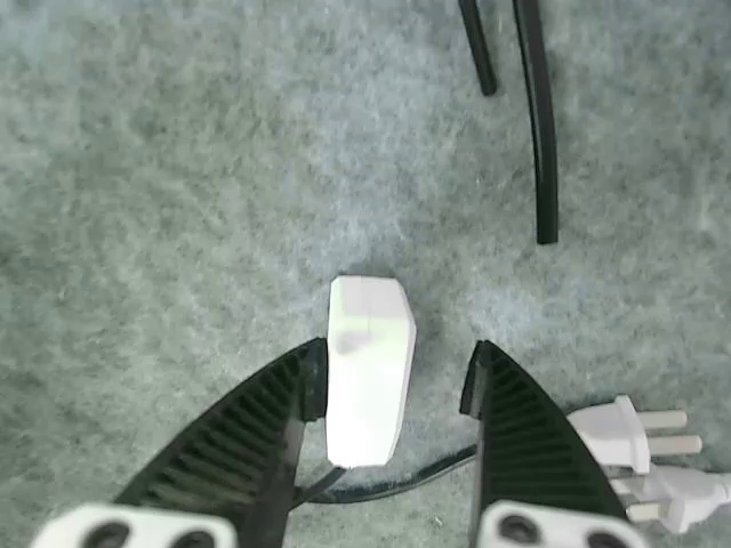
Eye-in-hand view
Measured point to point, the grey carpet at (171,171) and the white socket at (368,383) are 7.7 cm apart.
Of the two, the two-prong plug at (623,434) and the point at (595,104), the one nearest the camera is the point at (595,104).
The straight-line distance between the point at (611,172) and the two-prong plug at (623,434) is 7.8 cm.
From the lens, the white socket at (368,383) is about 12.3 cm away.
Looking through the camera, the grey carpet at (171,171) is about 14.1 cm away.
